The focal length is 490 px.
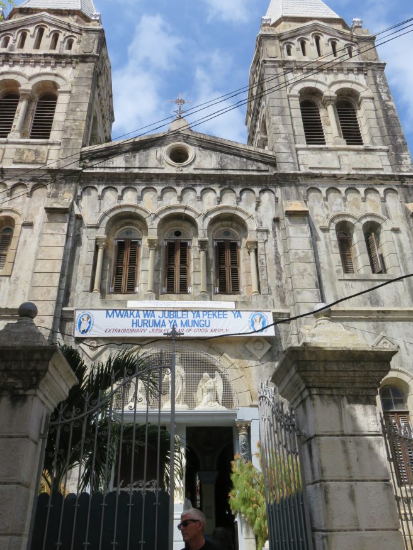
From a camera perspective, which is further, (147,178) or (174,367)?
(147,178)

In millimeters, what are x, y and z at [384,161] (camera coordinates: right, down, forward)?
(6335, -4039, 17417)

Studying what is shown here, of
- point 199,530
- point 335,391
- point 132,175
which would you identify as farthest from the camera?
point 132,175

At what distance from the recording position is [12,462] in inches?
189

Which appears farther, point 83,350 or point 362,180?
point 362,180

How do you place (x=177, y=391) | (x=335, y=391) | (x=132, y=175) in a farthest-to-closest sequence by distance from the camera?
(x=132, y=175) → (x=177, y=391) → (x=335, y=391)

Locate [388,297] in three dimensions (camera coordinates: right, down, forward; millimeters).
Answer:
(5449, 658, 14665)

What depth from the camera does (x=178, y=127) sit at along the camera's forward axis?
17.8 m

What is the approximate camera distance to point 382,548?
15.2 feet

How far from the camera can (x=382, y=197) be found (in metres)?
16.5

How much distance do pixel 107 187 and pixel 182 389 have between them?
7302 millimetres

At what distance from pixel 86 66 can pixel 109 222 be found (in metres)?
7.65

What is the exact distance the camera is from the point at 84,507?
5199 mm

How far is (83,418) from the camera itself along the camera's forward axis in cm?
579

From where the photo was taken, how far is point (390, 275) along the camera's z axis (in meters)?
15.0

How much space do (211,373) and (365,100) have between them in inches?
490

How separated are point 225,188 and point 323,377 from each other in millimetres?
12093

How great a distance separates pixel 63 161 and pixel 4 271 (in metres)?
4.55

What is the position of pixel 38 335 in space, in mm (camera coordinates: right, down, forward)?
(-1883, 682, 5424)

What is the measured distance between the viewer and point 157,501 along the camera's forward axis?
5285 mm

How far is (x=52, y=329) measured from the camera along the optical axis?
13.4 m

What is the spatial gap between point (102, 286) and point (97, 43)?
1133 cm

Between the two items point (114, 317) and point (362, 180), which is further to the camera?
point (362, 180)
